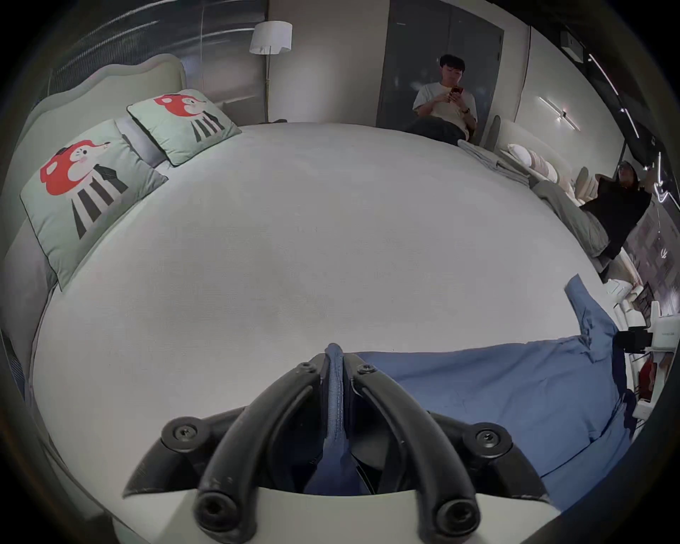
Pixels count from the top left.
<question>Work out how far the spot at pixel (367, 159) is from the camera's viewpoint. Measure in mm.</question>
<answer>It's 463 mm away.</answer>
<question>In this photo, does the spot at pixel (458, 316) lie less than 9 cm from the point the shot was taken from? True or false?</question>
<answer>false</answer>
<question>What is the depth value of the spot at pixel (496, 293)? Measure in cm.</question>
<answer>Somewhere near 20.7 cm.</answer>
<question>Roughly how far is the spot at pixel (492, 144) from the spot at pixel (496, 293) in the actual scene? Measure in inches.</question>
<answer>Approximately 113.1 in.</answer>
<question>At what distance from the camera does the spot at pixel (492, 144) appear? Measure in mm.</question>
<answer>It's 1746 mm away.</answer>
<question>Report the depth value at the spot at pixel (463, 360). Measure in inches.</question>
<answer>Estimated at 5.8 in.</answer>
